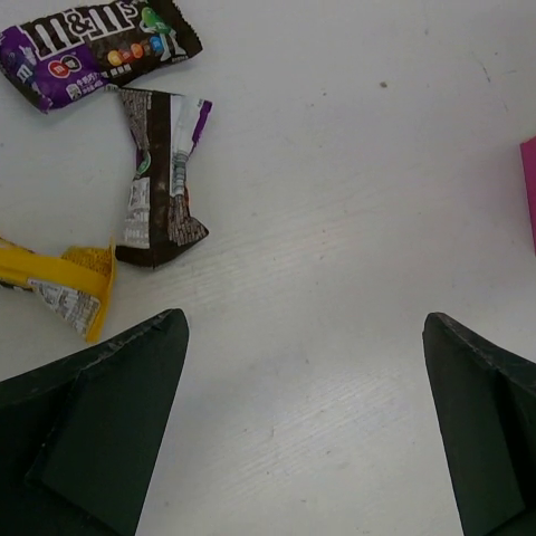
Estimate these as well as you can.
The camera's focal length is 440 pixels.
### Suppose you drive the end effector forward by 10 cm. Would you still come up short of the candy bar located at [60, 56]? True or false?
True.

### So is the yellow packet left of the fingers, or right of them?
Left.

### How much lateral travel brings the tool tip in line with the candy bar located at [60, 56], in cm?
Left by 15.9 cm.

### how much further does the gripper need to advance to be level with the yellow packet
In cm, please.
6.8 cm.

